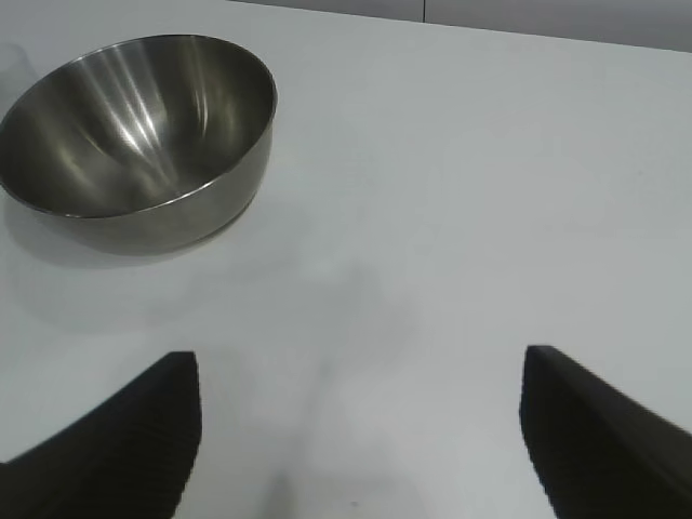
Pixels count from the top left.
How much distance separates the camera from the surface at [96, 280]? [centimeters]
It's roughly 42.2 centimeters from the lens.
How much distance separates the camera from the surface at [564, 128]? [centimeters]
It's roughly 53.7 centimeters from the lens.
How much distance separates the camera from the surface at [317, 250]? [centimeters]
It's roughly 43.9 centimeters from the lens.
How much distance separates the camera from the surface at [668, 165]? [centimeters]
It's roughly 49.8 centimeters from the lens.
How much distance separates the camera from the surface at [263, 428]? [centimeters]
It's roughly 34.4 centimeters from the lens.
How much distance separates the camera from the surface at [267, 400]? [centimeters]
It's roughly 35.6 centimeters from the lens.
